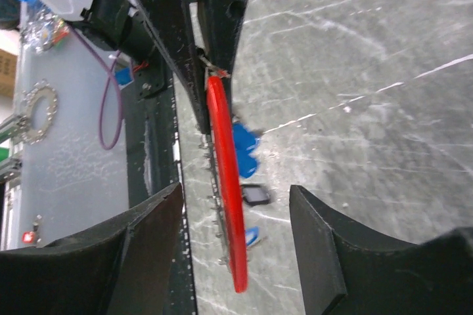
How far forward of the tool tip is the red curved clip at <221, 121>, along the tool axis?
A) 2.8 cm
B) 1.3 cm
B)
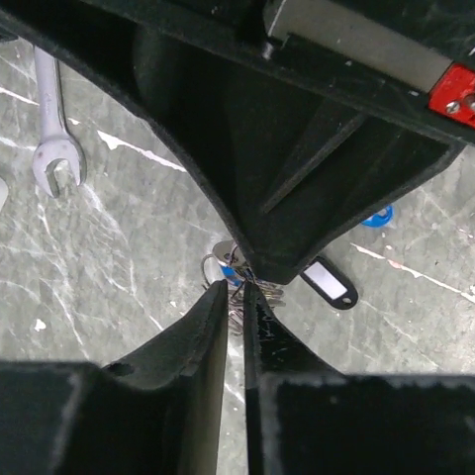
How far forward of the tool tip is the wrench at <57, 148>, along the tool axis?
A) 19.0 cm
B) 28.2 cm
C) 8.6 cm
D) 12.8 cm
A)
